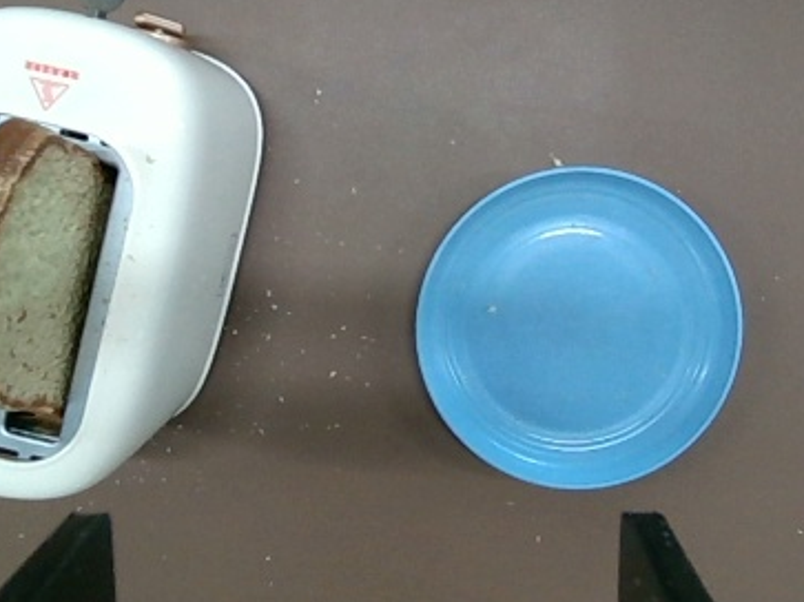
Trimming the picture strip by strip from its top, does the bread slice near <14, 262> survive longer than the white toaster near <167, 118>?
yes
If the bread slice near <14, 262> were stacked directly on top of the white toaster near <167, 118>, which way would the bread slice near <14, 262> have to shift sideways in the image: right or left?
right
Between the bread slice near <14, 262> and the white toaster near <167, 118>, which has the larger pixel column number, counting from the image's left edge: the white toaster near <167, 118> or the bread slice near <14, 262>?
the white toaster
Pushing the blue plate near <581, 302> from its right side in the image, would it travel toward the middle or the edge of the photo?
the middle
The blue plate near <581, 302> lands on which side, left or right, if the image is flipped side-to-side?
left
